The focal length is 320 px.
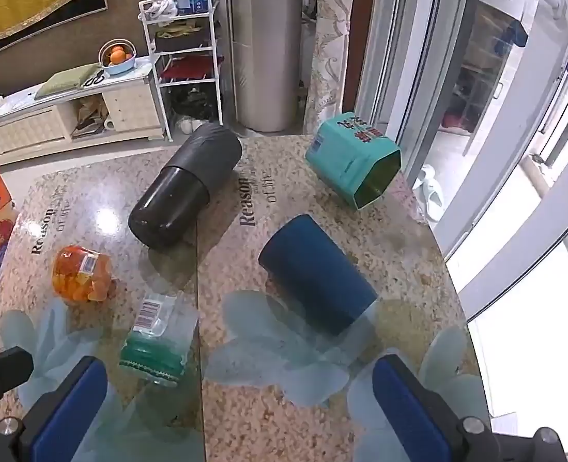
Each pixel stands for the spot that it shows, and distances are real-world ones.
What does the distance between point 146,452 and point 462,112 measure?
6.764 ft

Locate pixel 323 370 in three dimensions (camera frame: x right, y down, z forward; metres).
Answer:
(0.044, 0.142, 0.303)

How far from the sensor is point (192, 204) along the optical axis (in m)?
0.364

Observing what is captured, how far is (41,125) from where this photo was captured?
1.407 meters

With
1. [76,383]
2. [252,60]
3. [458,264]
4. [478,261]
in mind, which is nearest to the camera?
[76,383]

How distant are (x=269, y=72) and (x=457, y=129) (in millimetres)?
1176

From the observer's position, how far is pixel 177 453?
0.238 meters

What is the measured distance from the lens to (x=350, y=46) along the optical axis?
1.290 metres

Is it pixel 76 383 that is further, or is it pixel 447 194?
pixel 447 194

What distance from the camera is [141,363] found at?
233 mm

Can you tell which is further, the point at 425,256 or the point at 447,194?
the point at 447,194

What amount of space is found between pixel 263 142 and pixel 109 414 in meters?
0.449

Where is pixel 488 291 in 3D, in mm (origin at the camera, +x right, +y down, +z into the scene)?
(520, 132, 667)

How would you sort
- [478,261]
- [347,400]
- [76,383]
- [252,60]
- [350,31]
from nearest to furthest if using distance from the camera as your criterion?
1. [76,383]
2. [347,400]
3. [478,261]
4. [350,31]
5. [252,60]

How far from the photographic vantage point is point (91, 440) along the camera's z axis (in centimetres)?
22.9

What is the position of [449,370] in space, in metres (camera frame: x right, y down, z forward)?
(0.199, 0.153, 0.308)

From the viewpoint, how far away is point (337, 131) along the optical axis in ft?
1.256

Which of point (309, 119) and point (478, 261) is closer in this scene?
point (478, 261)

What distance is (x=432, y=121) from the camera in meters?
0.972

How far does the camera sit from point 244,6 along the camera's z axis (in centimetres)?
117.5

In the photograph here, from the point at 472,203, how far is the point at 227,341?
738 mm

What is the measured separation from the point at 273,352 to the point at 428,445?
0.844 feet

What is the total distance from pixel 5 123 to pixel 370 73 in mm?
2101
